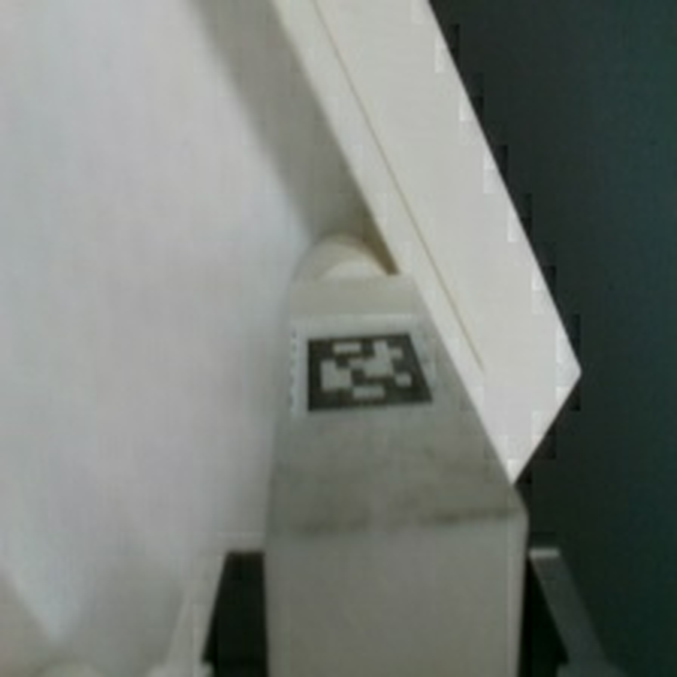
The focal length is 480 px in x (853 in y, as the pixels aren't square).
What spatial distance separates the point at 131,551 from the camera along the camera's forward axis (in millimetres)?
151

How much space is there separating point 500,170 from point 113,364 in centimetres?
12.3

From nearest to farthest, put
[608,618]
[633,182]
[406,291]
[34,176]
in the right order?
[406,291] → [34,176] → [633,182] → [608,618]

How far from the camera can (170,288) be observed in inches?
5.58

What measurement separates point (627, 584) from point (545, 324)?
89 mm

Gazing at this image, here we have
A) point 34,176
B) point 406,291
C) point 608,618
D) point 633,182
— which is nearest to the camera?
point 406,291

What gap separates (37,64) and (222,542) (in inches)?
3.68

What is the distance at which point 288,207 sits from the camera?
0.14 metres

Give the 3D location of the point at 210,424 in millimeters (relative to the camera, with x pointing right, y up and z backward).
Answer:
(-41, -16, -148)

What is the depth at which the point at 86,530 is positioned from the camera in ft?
0.49

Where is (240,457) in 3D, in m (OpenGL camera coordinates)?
(-0.033, -0.022, -0.151)

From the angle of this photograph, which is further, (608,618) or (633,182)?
(608,618)

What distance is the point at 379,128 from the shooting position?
0.12 m

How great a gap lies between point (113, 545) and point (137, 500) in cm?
1.1

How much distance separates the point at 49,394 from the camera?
14.2cm

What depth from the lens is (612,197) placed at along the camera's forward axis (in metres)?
0.16

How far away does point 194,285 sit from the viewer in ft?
0.47

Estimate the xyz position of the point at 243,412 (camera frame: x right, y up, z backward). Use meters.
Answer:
(-0.031, -0.014, -0.149)

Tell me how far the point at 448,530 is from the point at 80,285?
0.395ft

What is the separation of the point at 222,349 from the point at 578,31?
0.12 meters

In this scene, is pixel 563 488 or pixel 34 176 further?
pixel 563 488

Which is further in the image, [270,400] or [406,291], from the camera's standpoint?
[270,400]

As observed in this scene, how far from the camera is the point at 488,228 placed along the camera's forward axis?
122mm
